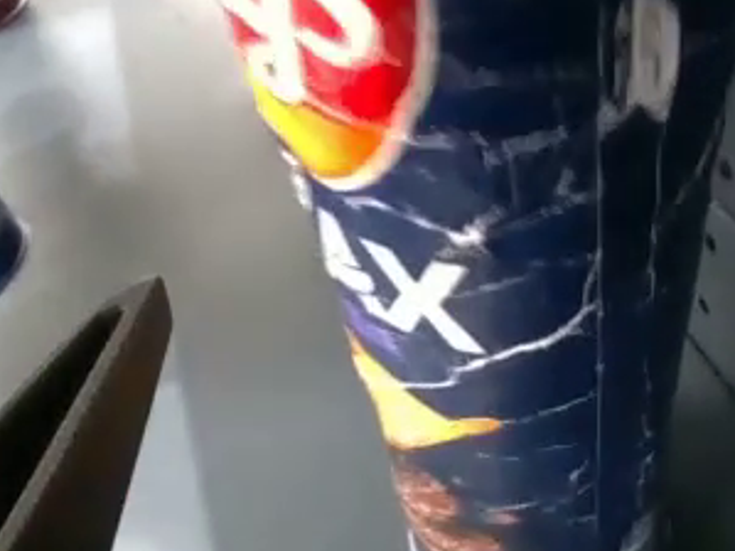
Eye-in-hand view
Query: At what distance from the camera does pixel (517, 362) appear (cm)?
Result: Judging by eye, pixel (517, 362) is 11.1 centimeters from the camera.
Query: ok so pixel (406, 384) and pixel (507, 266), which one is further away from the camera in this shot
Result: Of pixel (406, 384) and pixel (507, 266), the one farther from the camera is pixel (406, 384).
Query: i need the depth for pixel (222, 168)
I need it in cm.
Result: Relative to the camera, pixel (222, 168) sits at a depth of 37.1 centimeters.
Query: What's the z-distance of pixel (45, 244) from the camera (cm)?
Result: The range from the camera to pixel (45, 244) is 35.7 centimeters.
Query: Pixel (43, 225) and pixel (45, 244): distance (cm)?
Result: A straight line from pixel (43, 225) to pixel (45, 244) would be 1.5 centimeters long.
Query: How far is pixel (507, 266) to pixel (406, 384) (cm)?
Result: The distance of pixel (507, 266) from pixel (406, 384) is about 3.1 centimeters.
